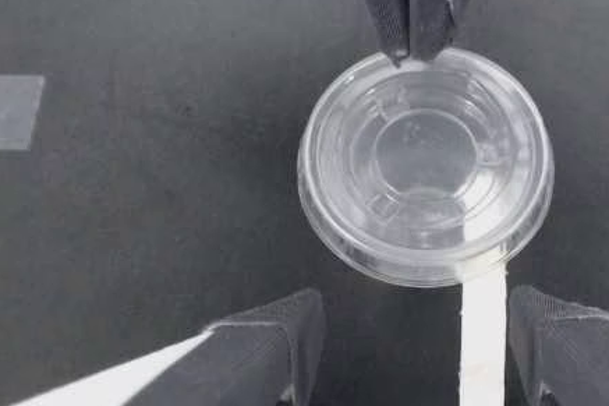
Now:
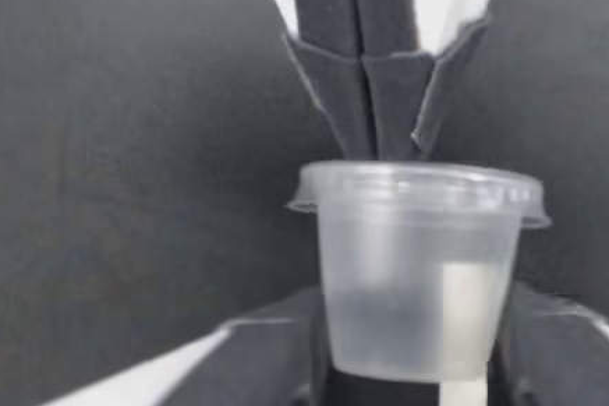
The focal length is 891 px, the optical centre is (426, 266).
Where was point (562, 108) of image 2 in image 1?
[577, 44]
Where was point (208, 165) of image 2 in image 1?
[246, 89]
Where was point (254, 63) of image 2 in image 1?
out of view
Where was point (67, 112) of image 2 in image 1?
[117, 38]
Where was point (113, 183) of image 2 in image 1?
[158, 103]
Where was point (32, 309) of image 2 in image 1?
[82, 213]
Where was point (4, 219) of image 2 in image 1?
[58, 133]
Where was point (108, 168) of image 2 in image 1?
[154, 89]
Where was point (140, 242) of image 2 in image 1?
[182, 156]
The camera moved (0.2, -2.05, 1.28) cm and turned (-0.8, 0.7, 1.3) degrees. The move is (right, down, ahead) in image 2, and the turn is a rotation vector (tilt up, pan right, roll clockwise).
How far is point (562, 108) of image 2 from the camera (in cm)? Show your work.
Match in image 1: (577, 44)
Lens distortion: small
With the camera's turn undone = (577, 44) rotated by (0.8, -0.7, -1.3) degrees = (561, 28)
Shift in y = 28 - 108 = -80 px
Pixels from centre = 28 - 266 = -238 px
Depth = (focal length · move down - pixels from centre · move ahead) / shift = (891 · (-2.05) - (-238) · 1.28) / (-80) = (-1826.55 - (-304.64)) / (-80) = -1521.91 / (-80) = 19.0 cm
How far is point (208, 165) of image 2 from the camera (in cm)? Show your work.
Match in image 1: (246, 89)
Lens distortion: small
With the camera's turn undone = (246, 89) rotated by (0.8, -0.7, -1.3) degrees = (230, 80)
Shift in y = 80 - 165 = -85 px
Pixels from centre = 80 - 266 = -186 px
Depth = (focal length · move down - pixels from centre · move ahead) / shift = (891 · (-2.05) - (-186) · 1.28) / (-85) = (-1826.55 - (-238.08)) / (-85) = -1588.47 / (-85) = 18.7 cm
